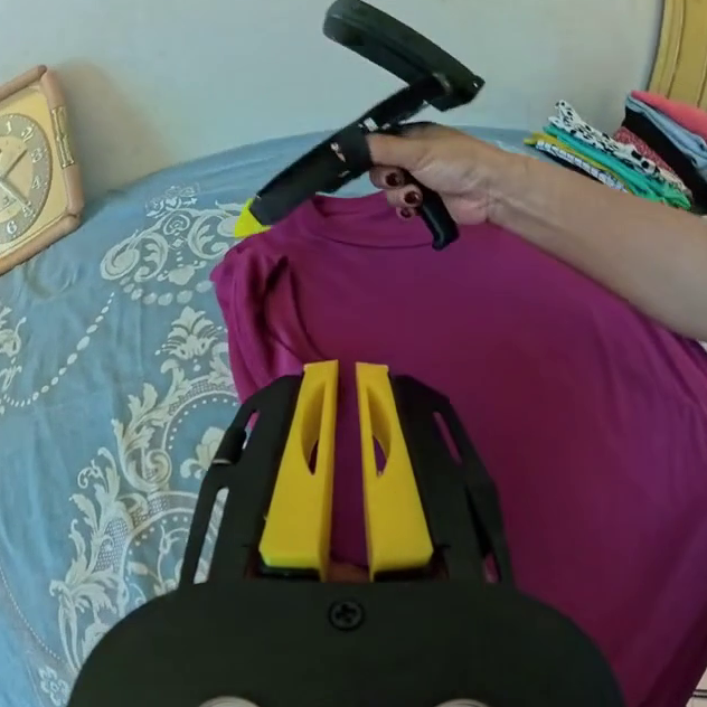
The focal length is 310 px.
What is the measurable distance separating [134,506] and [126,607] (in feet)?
0.24

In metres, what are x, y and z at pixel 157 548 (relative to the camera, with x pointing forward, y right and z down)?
(0.156, -0.129, 0.126)

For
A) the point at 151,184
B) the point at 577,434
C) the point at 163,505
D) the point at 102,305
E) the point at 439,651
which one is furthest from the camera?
the point at 151,184

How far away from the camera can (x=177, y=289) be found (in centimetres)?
30.1

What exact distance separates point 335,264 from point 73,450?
0.987 ft

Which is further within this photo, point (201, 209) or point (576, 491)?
point (201, 209)

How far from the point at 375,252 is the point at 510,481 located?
254 millimetres

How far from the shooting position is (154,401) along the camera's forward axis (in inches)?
8.81

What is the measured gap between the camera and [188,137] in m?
0.49

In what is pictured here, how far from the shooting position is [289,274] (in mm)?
299

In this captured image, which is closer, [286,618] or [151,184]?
[286,618]

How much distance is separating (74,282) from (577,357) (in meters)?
0.60

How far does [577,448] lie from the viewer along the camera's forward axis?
199 millimetres

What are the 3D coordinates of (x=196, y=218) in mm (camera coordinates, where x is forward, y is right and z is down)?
(384, -216, -190)

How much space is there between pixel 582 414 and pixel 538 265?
0.19 metres

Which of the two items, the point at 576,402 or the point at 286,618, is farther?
the point at 576,402

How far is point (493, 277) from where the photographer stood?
1.012 feet

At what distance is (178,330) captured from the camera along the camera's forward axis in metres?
0.27

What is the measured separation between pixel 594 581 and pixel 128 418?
0.37 meters

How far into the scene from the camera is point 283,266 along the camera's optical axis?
303 millimetres

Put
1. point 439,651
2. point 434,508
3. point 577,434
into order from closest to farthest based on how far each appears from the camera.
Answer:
point 439,651 → point 434,508 → point 577,434

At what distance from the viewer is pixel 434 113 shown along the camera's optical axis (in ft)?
2.11

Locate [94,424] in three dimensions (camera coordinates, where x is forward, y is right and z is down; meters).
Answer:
(0.208, -0.221, 0.057)
